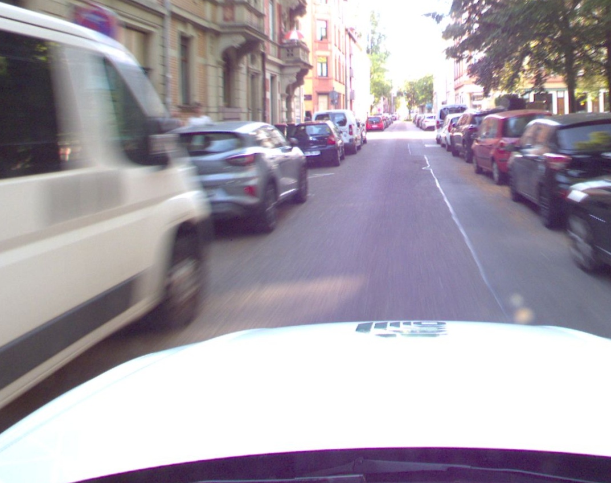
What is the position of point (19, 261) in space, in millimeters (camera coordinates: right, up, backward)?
(-1243, -51, -2770)

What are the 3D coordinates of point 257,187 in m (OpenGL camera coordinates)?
(-0.60, 0.72, -7.48)

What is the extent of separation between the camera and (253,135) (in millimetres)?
7747

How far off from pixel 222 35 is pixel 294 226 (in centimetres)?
1271

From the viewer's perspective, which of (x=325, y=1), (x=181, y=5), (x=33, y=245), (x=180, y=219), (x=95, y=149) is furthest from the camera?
(x=325, y=1)

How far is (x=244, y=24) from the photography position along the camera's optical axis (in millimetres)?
18067

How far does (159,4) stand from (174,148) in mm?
11477

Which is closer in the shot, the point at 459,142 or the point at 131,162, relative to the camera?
the point at 131,162

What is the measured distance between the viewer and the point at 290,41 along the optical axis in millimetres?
30151

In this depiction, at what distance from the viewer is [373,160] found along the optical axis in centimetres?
1813

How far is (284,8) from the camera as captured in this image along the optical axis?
2757cm

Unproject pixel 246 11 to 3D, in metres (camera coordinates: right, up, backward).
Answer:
(-2.05, 7.69, -18.28)

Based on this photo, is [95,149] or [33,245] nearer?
[33,245]

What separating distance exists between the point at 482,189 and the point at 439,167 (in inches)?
185

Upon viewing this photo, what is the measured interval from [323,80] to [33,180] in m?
47.5

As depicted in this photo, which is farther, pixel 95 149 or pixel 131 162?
pixel 131 162

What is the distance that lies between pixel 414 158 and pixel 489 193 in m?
8.19

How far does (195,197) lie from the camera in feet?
15.3

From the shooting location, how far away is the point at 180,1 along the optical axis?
1563cm

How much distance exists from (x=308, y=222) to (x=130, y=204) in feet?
15.7

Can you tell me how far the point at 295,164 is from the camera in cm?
963

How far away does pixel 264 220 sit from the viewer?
306 inches

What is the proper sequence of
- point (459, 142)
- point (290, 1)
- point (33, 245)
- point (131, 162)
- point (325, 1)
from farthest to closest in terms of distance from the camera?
point (325, 1) > point (290, 1) > point (459, 142) > point (131, 162) > point (33, 245)
